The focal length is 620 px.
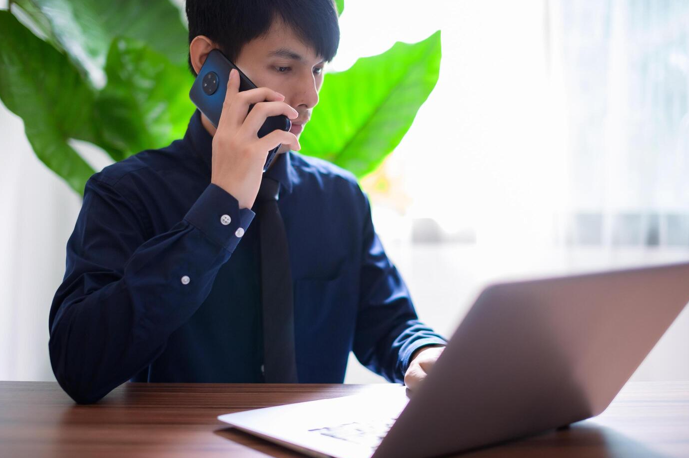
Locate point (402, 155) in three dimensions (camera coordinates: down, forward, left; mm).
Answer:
(-237, 1994, -187)

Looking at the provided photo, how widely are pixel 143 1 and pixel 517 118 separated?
3.76ft

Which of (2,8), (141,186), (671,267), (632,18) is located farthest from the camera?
(632,18)

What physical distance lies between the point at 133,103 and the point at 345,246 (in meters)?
0.75

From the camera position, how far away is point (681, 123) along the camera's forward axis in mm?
1923

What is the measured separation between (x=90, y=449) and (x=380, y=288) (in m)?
0.69

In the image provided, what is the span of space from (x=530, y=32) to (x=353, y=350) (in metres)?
1.29

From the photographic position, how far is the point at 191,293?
2.47ft

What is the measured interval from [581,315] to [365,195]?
81cm

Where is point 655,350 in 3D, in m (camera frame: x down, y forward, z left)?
(0.40, 2.00, -1.01)

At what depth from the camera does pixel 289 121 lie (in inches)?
33.9

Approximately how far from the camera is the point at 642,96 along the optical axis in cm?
193

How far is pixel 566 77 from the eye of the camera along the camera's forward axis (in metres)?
1.94

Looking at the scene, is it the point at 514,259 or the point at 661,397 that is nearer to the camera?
the point at 661,397

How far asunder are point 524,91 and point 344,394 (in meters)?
1.51

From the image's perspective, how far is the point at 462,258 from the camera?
2048 millimetres

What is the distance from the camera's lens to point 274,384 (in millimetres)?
753

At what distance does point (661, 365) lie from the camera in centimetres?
198

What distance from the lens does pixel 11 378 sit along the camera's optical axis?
1.56m

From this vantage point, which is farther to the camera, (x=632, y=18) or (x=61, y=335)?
(x=632, y=18)

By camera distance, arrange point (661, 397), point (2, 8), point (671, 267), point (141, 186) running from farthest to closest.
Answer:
point (2, 8) → point (141, 186) → point (661, 397) → point (671, 267)

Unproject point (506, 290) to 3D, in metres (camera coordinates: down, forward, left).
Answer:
(0.04, 0.39, -0.10)

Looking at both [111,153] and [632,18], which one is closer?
[111,153]
